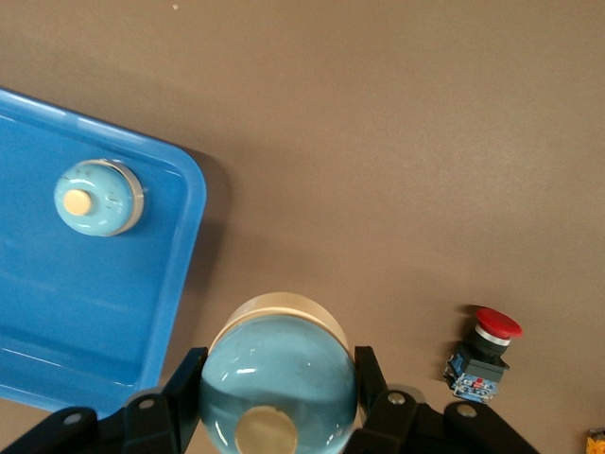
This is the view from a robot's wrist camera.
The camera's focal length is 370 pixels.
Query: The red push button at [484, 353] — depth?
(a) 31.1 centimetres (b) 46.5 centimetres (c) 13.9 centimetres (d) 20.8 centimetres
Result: a
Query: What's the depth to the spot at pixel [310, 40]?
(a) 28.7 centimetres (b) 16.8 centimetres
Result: a
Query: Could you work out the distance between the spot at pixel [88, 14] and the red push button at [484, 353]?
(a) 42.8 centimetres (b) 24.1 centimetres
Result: a
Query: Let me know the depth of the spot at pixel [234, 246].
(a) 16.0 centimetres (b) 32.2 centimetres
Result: b
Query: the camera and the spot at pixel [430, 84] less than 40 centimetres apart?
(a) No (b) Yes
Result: b
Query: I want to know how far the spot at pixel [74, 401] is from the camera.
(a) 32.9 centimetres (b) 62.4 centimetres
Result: a
